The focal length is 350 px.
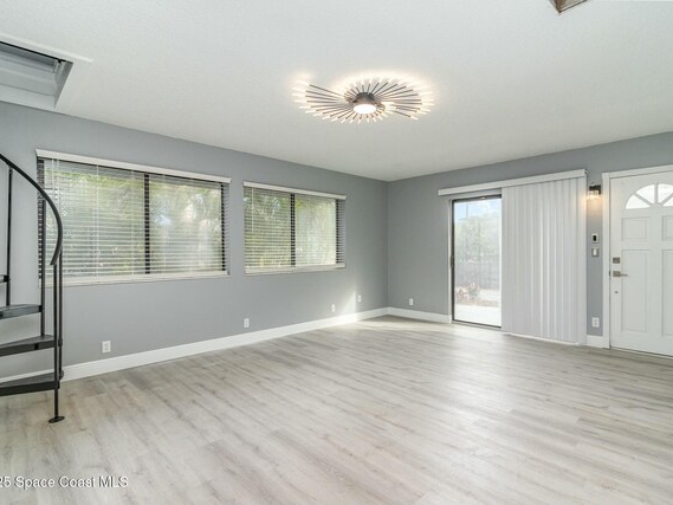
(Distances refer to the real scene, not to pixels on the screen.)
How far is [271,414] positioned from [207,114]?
289 cm

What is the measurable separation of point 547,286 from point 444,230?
73.7 inches

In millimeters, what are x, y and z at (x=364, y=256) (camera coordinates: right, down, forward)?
(547, 67, 6644)

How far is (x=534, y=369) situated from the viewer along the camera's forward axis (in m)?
3.73

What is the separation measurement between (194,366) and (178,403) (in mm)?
1010

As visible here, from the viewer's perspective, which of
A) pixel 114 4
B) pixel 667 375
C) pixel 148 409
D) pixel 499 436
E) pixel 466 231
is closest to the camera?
pixel 114 4

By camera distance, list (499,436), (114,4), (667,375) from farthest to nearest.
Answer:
(667,375) > (499,436) > (114,4)

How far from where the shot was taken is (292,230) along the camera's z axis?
5.55 metres

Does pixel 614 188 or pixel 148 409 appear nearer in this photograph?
pixel 148 409

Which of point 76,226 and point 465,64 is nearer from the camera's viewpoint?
point 465,64

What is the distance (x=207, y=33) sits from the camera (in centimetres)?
225

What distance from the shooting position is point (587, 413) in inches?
107

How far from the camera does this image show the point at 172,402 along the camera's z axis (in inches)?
120

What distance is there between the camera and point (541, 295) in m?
5.01

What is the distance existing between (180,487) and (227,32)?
271 centimetres

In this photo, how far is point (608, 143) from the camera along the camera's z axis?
4.49 meters

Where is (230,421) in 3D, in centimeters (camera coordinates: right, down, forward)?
(-81, 129, 269)

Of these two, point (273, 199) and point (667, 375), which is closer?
point (667, 375)

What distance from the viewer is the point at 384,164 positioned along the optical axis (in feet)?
18.6

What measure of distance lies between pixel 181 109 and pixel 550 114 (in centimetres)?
367

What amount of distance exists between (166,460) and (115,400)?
1252 mm

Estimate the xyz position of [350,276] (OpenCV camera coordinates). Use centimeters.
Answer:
(27, 43, 637)

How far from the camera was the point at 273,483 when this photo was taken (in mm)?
1971
